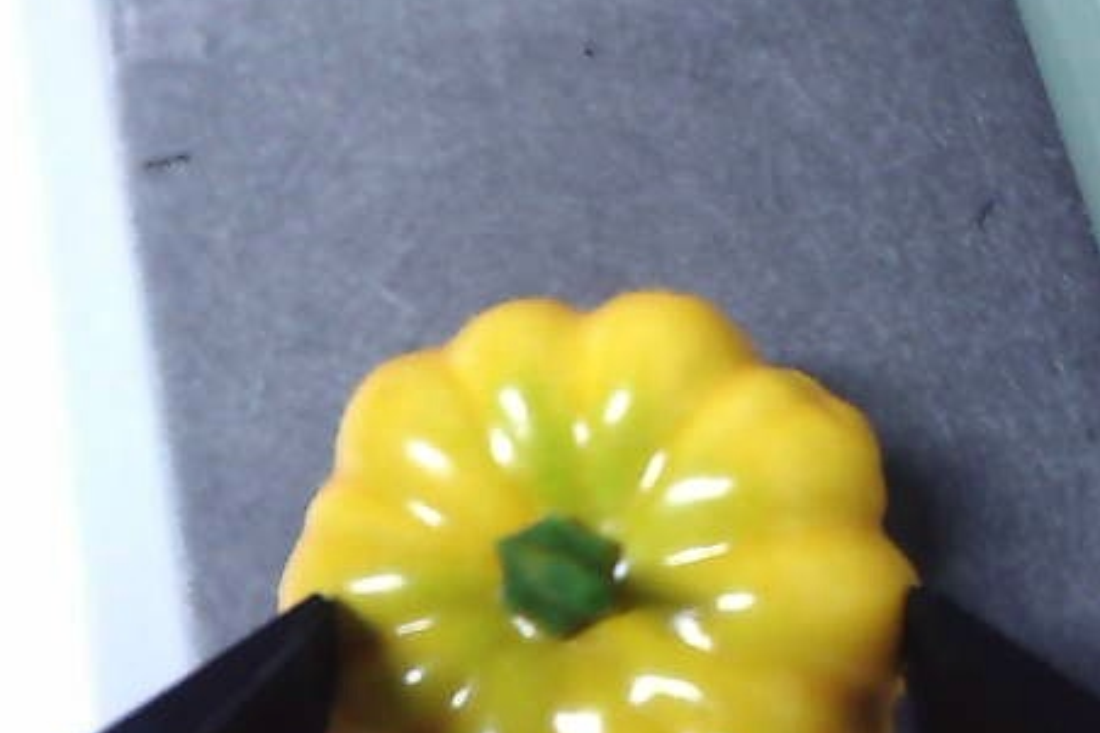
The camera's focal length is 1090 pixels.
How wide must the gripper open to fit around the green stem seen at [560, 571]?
about 1.2 centimetres
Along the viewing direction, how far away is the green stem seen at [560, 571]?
about 11.1 centimetres
